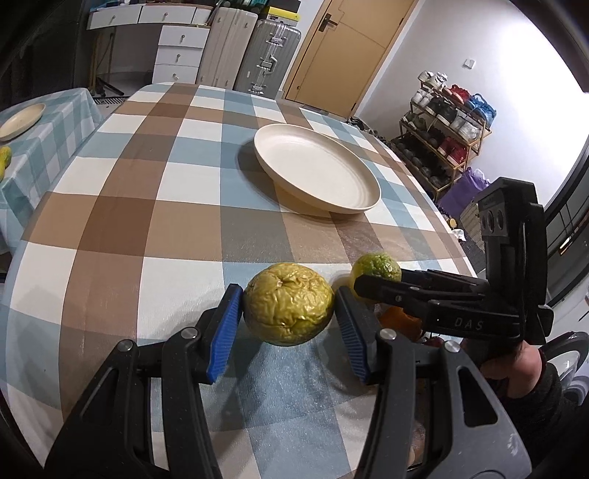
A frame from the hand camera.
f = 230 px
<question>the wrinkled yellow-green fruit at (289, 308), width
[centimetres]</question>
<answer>4.6 centimetres.</answer>
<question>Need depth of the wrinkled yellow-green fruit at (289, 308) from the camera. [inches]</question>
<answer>4.0 inches.</answer>
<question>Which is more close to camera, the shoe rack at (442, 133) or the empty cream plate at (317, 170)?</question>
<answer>The empty cream plate.</answer>
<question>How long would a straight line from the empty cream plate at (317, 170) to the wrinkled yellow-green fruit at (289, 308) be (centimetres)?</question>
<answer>26.2 centimetres.</answer>
